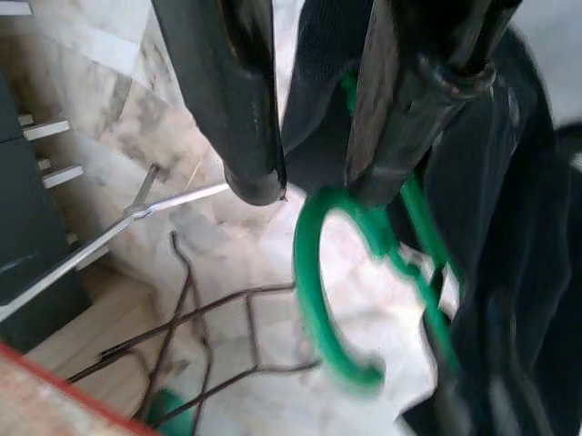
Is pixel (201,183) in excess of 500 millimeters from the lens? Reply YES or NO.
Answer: YES
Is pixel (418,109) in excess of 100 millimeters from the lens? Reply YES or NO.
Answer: NO
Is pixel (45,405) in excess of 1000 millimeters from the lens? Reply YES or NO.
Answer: NO
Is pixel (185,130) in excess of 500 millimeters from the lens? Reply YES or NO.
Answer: YES
